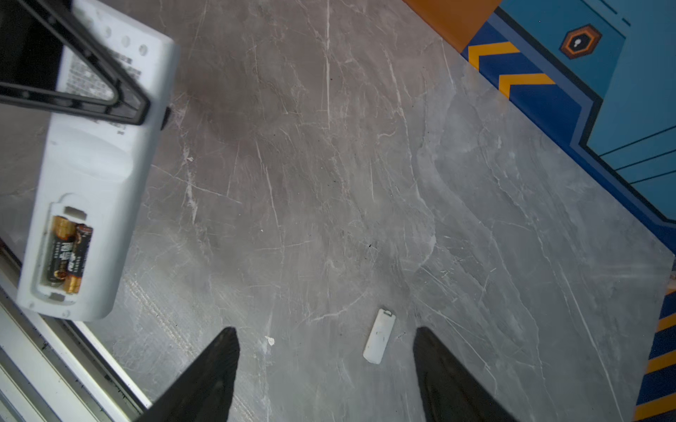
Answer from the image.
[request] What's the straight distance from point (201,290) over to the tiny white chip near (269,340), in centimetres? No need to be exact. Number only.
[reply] 10
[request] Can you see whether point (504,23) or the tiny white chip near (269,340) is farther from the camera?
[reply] point (504,23)
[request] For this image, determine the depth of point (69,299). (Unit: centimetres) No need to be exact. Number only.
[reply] 15
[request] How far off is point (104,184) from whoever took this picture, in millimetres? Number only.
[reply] 139
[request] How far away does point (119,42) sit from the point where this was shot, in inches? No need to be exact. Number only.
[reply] 5
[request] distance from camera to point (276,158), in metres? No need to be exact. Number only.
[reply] 0.35
